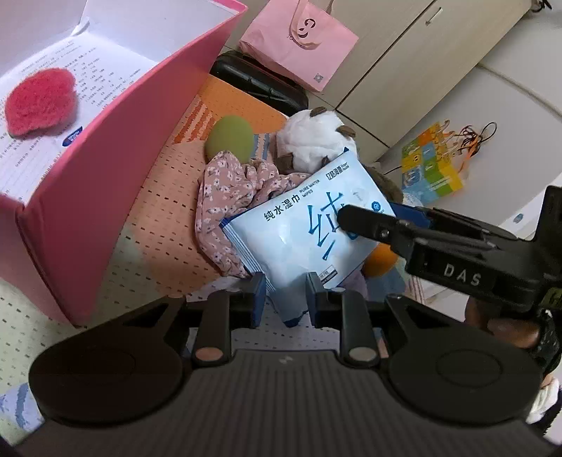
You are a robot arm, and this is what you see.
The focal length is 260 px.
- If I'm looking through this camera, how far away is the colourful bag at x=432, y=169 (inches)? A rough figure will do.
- roughly 29 in
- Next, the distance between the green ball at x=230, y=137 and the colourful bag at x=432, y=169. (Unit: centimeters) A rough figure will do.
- roughly 74 cm
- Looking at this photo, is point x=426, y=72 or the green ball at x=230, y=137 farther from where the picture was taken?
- point x=426, y=72
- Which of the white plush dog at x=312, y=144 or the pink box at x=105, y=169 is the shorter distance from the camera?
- the pink box
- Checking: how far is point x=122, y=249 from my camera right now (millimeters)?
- roughly 131 mm
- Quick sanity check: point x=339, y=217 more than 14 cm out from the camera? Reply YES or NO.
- YES
